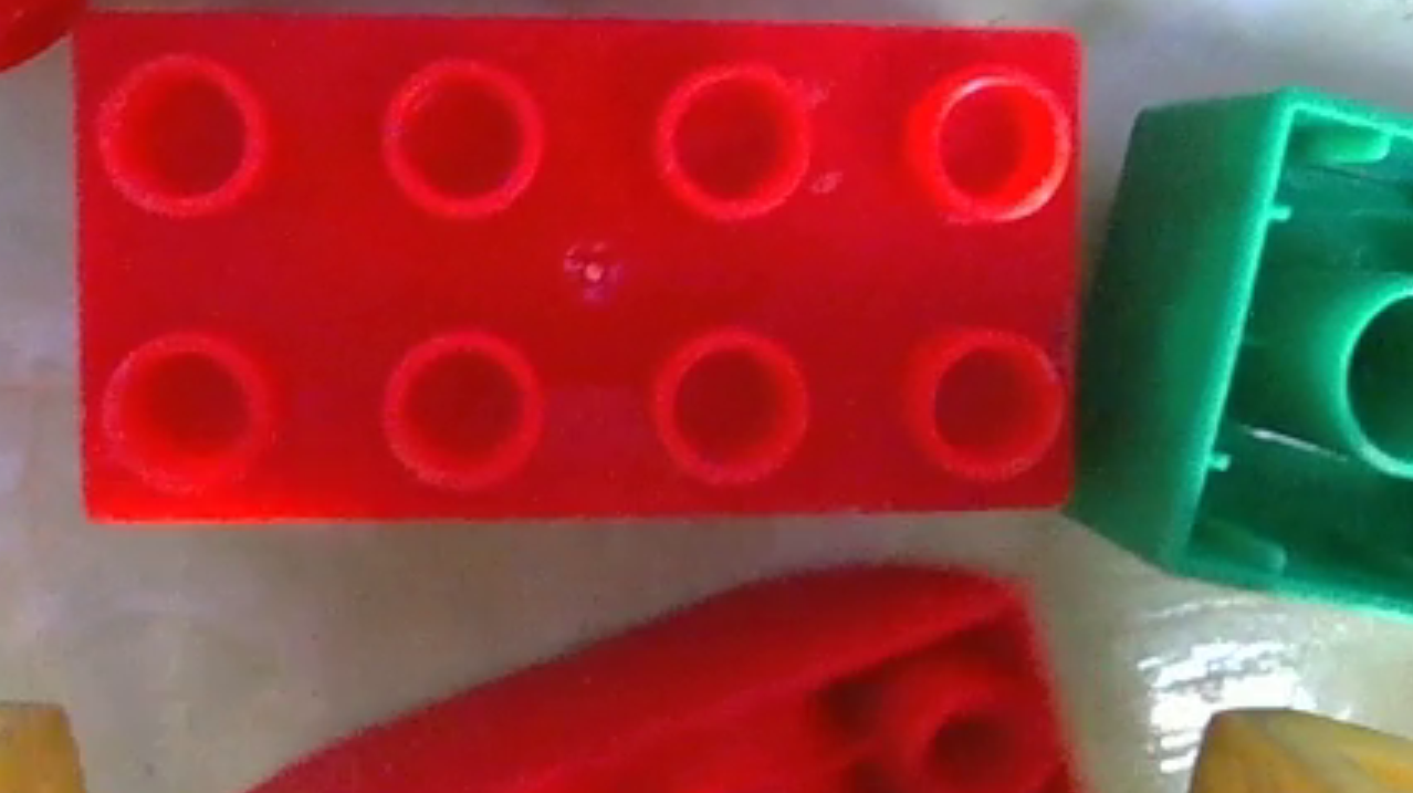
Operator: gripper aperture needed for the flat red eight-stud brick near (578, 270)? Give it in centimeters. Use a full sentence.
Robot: Side to side, the width of the flat red eight-stud brick near (578, 270) is about 3.0 cm.
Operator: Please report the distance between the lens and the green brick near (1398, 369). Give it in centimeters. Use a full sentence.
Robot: The distance from the camera to the green brick near (1398, 369) is 8.9 cm.
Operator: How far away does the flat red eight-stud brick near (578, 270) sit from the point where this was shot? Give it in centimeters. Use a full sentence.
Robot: The range from the camera to the flat red eight-stud brick near (578, 270) is 7.9 cm.
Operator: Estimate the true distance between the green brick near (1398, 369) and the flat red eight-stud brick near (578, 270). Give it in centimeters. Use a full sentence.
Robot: Measured point to point, the green brick near (1398, 369) and the flat red eight-stud brick near (578, 270) are 5.7 cm apart.
